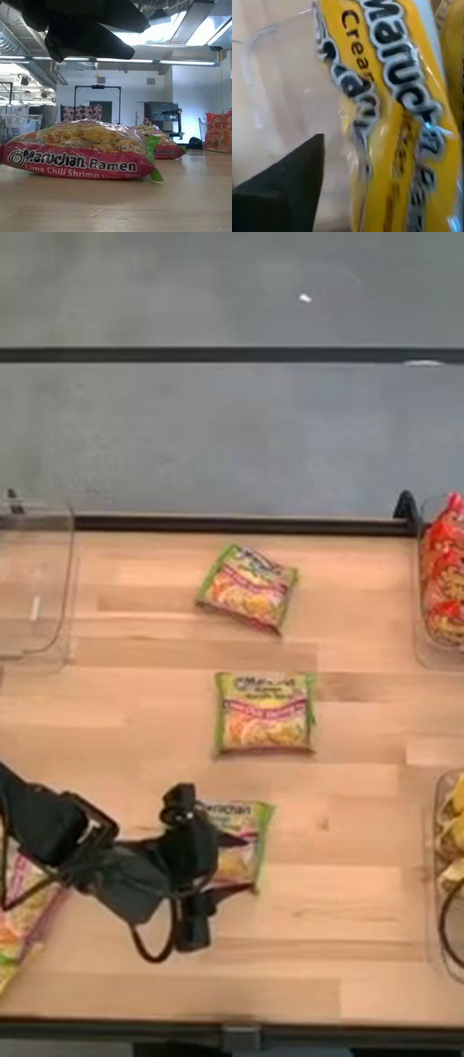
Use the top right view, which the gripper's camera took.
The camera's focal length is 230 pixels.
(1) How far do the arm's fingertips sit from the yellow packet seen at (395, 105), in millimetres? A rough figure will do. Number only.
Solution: 43
